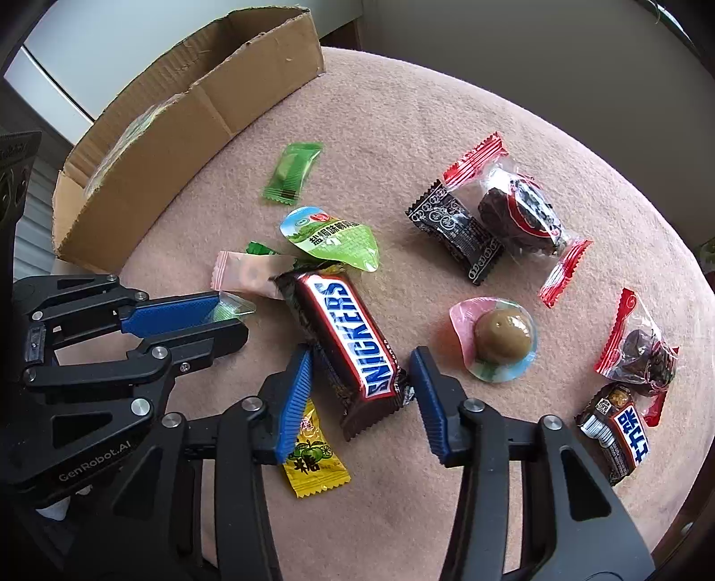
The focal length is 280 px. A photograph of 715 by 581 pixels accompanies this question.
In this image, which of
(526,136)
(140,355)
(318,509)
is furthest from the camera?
(526,136)

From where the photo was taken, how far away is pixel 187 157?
12.9 cm

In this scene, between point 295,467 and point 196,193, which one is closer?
point 295,467

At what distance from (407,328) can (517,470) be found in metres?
0.10

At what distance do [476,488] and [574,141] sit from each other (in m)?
0.21

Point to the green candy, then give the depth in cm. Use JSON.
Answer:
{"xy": [227, 309], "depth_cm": 12.5}

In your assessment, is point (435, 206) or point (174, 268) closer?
point (435, 206)

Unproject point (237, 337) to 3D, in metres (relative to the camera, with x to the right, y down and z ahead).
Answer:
(-0.057, 0.026, 0.119)

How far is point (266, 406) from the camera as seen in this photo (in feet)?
0.24

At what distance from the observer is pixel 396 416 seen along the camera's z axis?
0.364ft

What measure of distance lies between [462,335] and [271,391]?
0.08 metres

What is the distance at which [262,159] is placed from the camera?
0.501 feet

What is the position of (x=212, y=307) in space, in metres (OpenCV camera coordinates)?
(-0.073, 0.012, 0.124)

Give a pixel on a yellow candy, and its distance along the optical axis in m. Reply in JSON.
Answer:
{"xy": [313, 455], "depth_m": 0.104}

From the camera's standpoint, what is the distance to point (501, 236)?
11.1 centimetres

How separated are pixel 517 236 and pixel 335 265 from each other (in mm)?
81

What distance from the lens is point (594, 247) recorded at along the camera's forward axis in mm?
115

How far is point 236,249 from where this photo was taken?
0.14 m

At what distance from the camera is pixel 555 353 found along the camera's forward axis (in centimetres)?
10.7
